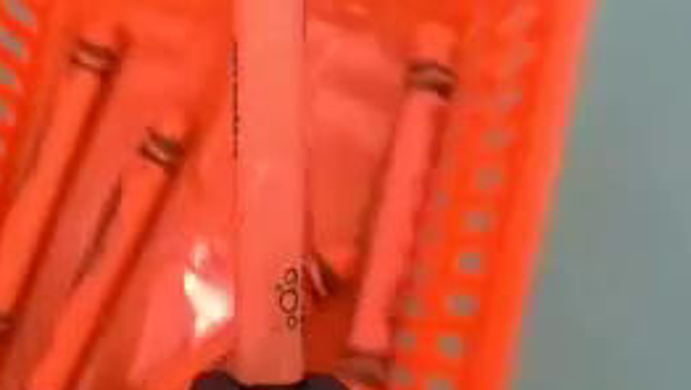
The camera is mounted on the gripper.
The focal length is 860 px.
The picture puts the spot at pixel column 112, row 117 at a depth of 191 millimeters.
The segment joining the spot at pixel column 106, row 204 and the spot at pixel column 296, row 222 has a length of 94 millimeters.
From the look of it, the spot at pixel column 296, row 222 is 106 millimeters from the camera.
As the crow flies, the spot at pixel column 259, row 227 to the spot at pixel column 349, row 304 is 87 millimeters.
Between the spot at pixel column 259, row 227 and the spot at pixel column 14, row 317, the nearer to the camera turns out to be the spot at pixel column 259, row 227.
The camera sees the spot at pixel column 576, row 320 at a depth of 188 millimeters.
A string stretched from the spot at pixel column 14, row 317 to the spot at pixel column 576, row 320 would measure 122 millimeters.
